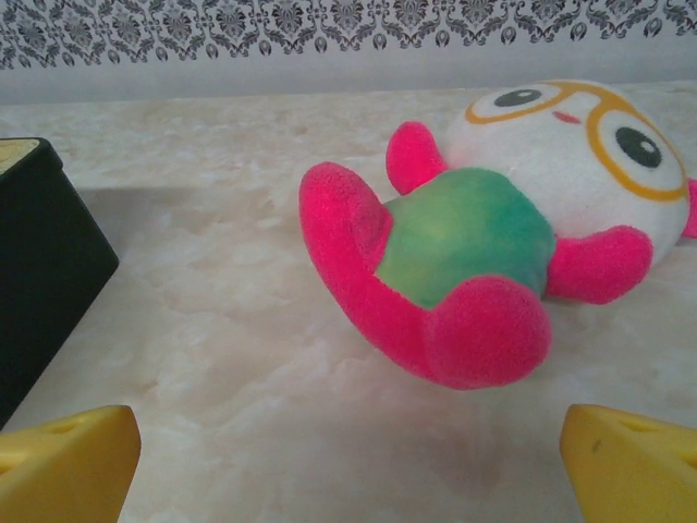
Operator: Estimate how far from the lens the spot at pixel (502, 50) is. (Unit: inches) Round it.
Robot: Measured from the camera, the spot at pixel (502, 50) is 16 inches away.
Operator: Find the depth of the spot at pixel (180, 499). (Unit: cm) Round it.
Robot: The distance between the lens and the spot at pixel (180, 499) is 17 centimeters.
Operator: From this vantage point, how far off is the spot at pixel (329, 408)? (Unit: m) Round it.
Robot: The camera sees the spot at pixel (329, 408) at a depth of 0.19 meters.
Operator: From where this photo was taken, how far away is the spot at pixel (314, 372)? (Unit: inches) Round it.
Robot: From the viewpoint of this photo, the spot at pixel (314, 372) is 8 inches away.
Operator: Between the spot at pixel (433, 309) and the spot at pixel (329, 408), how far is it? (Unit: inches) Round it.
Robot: The Euclidean distance from the spot at pixel (329, 408) to the spot at pixel (433, 309) measures 3 inches.
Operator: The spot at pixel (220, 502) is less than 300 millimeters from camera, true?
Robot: Yep
